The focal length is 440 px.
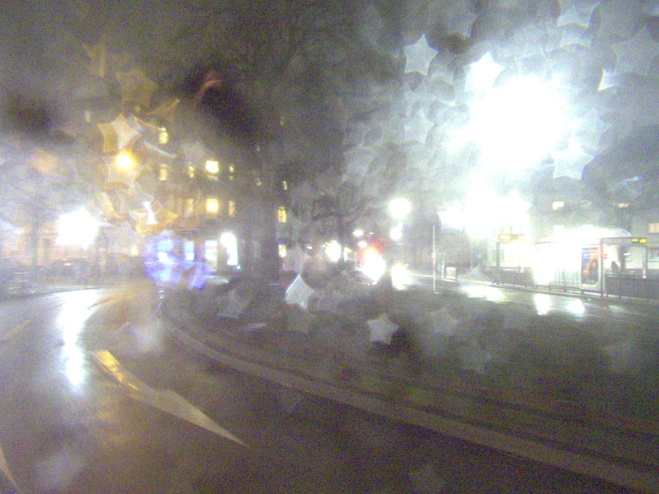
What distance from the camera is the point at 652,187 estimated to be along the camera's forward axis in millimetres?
50259

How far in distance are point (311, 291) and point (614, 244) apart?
46.3 feet

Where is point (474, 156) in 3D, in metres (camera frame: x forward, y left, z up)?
(7.72, -2.56, 1.55)

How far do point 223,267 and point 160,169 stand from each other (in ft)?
38.7

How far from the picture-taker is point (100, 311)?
12752 millimetres

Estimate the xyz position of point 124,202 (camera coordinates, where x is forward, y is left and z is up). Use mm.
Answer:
(44880, 21251, 4425)

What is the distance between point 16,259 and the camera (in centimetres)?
4946

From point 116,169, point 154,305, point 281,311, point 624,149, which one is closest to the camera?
point 281,311

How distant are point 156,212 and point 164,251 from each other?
150 inches

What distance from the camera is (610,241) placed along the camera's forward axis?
18.3 meters

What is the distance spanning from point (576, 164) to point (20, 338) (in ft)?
209

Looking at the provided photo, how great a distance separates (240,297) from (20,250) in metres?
51.3

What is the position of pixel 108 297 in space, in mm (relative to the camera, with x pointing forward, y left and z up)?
(17436, 8905, -1955)

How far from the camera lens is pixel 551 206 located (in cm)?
5470

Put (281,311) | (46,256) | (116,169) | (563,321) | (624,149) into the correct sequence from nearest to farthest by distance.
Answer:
(563,321) → (281,311) → (116,169) → (46,256) → (624,149)

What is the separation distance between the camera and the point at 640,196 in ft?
167

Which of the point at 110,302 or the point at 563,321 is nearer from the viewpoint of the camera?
the point at 563,321

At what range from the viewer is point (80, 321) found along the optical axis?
10586 mm

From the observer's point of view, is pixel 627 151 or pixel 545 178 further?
pixel 545 178

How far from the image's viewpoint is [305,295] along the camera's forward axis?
11.2m

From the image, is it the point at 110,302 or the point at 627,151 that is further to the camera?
the point at 627,151

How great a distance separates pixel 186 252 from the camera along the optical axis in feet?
140

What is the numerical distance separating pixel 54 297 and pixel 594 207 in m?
56.2
